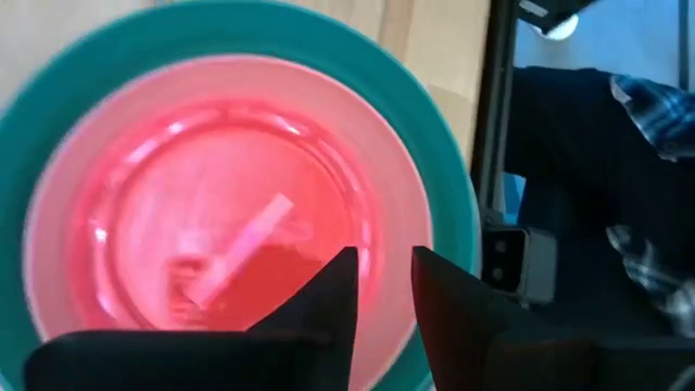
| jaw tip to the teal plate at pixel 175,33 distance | 16 cm |
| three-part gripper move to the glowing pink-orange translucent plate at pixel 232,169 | 8 cm to the left, 0 cm up, 9 cm forward |
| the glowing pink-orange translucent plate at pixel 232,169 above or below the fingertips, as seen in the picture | above |
